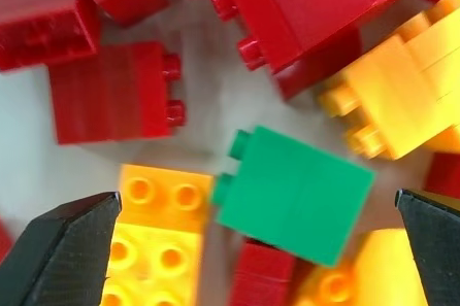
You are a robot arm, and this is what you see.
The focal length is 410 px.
depth of the green block at pixel (295,196): 117 millimetres.
the green block at pixel (295,196) real width: 37 millimetres.
